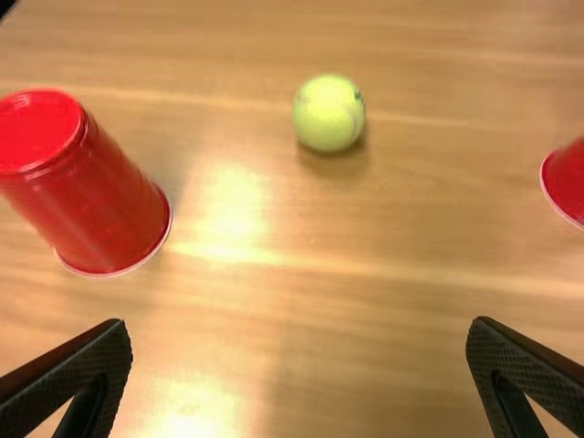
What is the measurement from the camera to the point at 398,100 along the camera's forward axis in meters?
0.366

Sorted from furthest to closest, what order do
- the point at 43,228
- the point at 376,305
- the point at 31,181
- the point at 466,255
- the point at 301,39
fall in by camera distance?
the point at 301,39, the point at 466,255, the point at 376,305, the point at 43,228, the point at 31,181

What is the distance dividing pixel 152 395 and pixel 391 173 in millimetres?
255

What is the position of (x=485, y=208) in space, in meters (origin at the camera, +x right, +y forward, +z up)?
(0.164, 0.306, 0.008)

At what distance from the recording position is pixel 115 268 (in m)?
0.268

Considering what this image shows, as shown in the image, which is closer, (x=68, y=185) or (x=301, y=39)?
(x=68, y=185)

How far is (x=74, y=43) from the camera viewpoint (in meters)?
0.401

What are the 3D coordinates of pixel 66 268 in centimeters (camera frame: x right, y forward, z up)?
(-17.7, 27.3, -4.0)

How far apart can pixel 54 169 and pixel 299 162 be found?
0.631 ft

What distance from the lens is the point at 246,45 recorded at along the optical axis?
404mm

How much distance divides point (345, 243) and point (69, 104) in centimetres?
20.8

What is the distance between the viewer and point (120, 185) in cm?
23.1

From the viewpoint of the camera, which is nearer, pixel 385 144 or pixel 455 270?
pixel 455 270

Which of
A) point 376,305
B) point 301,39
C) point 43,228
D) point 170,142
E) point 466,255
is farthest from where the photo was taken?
point 301,39

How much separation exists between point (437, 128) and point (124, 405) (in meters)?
0.348

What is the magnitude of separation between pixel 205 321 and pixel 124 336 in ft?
0.605

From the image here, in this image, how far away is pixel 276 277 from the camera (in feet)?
0.895

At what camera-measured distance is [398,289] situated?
27.0 centimetres

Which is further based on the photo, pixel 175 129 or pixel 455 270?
pixel 175 129

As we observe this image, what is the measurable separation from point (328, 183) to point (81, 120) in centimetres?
19.1

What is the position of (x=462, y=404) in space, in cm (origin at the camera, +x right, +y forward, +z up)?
(11.0, 23.2, -12.3)

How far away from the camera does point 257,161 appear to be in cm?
32.5

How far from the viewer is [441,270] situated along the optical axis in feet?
0.911
